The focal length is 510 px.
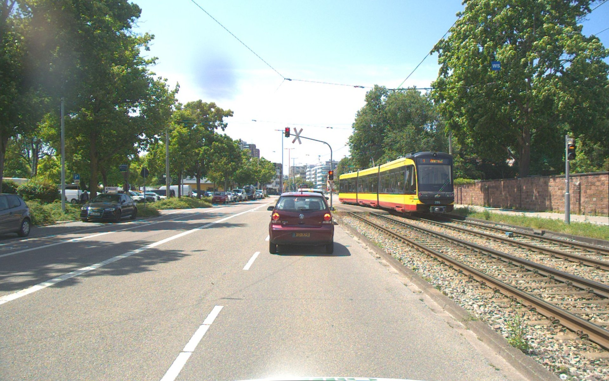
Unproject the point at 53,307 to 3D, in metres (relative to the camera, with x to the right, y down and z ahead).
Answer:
(-3.30, 1.47, 6.60)

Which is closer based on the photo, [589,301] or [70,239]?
[589,301]

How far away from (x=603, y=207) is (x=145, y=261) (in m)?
22.6

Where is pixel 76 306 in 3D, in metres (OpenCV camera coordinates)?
(-3.08, 1.49, 6.78)

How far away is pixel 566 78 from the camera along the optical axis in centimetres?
3086

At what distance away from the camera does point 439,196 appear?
26493mm

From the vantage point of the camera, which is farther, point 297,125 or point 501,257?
point 297,125

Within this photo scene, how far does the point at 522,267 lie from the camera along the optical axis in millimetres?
10716

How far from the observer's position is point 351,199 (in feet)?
176

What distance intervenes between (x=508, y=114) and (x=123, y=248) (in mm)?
25604

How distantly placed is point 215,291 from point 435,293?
10.7 ft

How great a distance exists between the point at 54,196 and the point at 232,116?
3193 centimetres

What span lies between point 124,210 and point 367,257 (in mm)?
19632

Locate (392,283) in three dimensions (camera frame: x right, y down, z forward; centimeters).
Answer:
(139, 152, 857)

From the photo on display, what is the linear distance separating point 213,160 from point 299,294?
2182 inches

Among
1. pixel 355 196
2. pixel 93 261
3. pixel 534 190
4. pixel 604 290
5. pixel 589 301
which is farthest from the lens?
pixel 355 196

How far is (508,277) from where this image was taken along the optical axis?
9.55 m

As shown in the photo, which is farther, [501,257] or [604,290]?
[501,257]

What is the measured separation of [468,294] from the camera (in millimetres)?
7616

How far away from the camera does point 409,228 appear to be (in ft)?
71.2

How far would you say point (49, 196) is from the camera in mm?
32676

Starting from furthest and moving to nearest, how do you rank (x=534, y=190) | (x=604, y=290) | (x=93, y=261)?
(x=534, y=190) → (x=93, y=261) → (x=604, y=290)

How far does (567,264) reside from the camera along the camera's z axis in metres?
11.2
